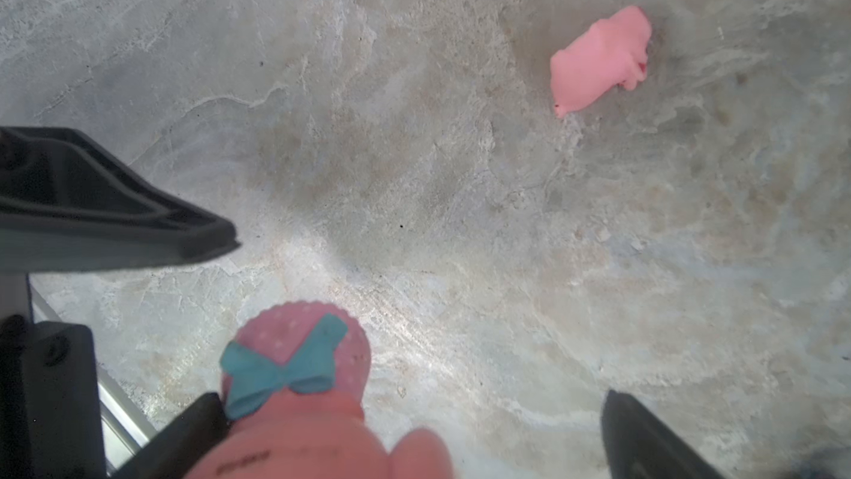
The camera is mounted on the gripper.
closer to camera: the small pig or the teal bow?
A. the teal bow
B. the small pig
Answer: A
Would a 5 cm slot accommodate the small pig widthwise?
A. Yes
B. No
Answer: A
